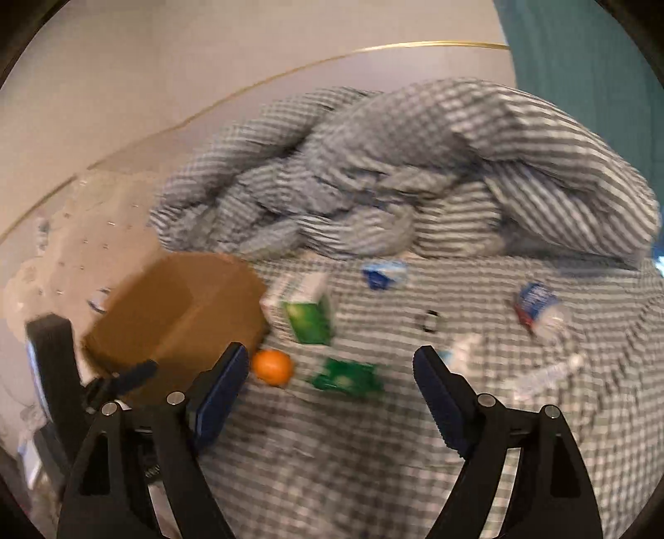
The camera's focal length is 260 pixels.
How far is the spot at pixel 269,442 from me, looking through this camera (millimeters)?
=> 268 mm
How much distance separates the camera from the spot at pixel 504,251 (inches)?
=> 15.5 in
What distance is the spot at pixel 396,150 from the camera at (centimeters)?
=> 39.1 cm
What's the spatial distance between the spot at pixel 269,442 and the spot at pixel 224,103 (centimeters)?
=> 166.4 cm
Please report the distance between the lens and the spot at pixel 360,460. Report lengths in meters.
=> 0.231 m
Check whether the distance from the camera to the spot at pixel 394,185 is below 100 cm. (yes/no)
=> Yes
